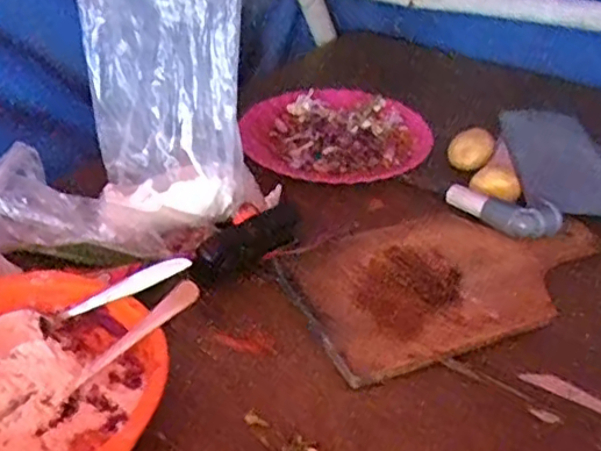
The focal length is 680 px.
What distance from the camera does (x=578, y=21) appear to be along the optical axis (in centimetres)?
100.0

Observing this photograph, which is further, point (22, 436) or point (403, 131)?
point (403, 131)

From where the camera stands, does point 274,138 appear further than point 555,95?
No

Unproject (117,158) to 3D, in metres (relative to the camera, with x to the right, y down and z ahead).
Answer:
(-0.172, -0.063, 0.644)

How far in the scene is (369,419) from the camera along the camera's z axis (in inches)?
18.96

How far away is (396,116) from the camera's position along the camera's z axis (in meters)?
0.823

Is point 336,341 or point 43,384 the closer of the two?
point 43,384

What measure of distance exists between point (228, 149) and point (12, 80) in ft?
1.255

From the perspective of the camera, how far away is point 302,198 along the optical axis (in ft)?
2.237

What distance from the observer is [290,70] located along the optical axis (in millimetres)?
1183

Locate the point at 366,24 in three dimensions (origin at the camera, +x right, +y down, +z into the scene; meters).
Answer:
(0.115, -0.348, 1.178)

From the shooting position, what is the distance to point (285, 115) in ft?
2.726

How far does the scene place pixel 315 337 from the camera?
540 mm

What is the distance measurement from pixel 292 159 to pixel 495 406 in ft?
1.235

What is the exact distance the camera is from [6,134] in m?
0.842

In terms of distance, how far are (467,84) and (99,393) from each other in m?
0.865

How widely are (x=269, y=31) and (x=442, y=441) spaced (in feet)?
2.692

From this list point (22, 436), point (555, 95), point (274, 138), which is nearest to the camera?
point (22, 436)

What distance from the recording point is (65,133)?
870 mm

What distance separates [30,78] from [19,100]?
1.21 inches

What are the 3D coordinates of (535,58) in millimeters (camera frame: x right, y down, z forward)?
(349, -248, 1003)

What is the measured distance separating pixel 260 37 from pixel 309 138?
41.2 centimetres

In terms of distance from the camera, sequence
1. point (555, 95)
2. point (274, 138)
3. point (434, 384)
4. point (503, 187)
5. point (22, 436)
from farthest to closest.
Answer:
point (555, 95)
point (274, 138)
point (503, 187)
point (434, 384)
point (22, 436)
